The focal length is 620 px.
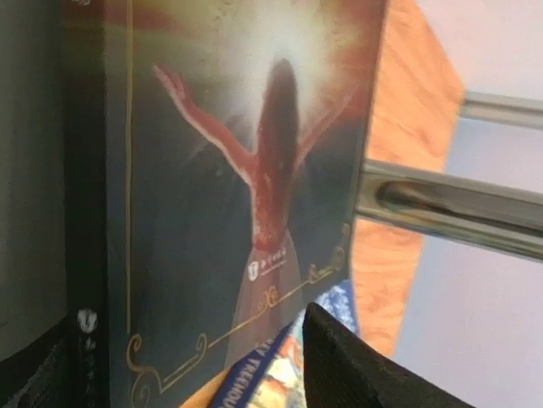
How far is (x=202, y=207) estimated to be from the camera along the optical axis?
0.450 feet

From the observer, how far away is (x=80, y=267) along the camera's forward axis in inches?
4.36

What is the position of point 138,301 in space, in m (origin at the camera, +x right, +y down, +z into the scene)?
(-0.027, 0.019, 0.120)

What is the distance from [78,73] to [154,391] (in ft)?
0.22

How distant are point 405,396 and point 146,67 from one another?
2.82 inches

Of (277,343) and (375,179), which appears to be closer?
(375,179)

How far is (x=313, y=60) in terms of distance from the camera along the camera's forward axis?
175 millimetres

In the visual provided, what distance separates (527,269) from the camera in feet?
2.70

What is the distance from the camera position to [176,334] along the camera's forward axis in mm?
135

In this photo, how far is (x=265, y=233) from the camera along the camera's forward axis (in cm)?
16.8

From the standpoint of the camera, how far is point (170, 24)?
0.12 m

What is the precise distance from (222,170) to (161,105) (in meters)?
0.03

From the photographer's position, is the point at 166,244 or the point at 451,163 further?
the point at 451,163

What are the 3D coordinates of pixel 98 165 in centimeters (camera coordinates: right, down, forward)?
(-3.1, -0.7, 10.7)

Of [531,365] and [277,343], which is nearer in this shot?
[277,343]

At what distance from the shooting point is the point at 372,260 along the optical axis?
629mm

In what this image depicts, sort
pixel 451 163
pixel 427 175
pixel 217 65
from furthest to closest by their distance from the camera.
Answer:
pixel 451 163
pixel 427 175
pixel 217 65

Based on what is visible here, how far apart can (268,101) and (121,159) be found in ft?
0.18

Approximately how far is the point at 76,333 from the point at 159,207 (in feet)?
0.10

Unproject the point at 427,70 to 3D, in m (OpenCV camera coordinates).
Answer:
(0.155, -0.133, 0.648)

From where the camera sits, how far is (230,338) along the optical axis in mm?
160

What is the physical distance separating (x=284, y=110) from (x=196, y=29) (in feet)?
0.15

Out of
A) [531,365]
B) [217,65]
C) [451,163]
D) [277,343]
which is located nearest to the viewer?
[217,65]
